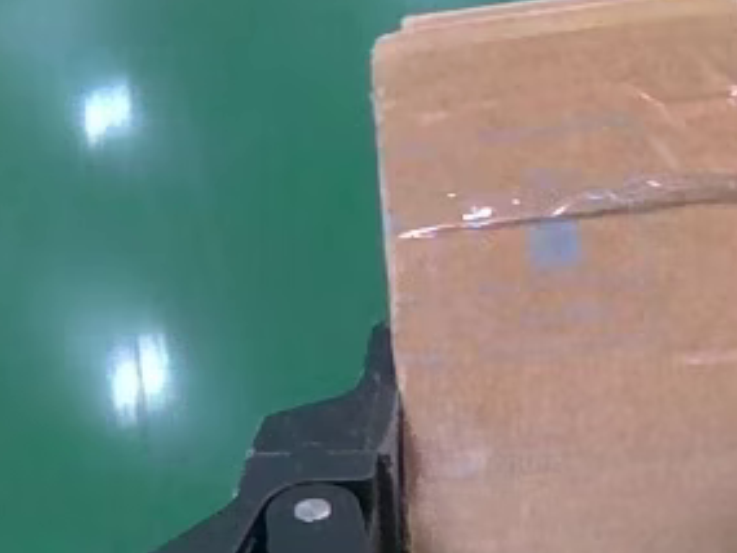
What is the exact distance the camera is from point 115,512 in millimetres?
705

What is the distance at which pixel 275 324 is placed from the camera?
0.74 meters

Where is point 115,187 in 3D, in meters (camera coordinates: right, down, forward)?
(-0.180, -0.063, 0.845)

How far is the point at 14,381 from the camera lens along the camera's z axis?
0.79 m

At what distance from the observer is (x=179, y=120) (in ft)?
2.79

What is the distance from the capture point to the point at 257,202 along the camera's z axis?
79.6cm

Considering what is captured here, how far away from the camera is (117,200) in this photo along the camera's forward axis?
2.759 ft

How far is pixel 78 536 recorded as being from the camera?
2.318ft

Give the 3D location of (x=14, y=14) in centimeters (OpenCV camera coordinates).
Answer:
(-28.2, -21.0, 96.1)

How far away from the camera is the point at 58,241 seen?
2.761 feet

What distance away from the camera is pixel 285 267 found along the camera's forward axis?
761 mm
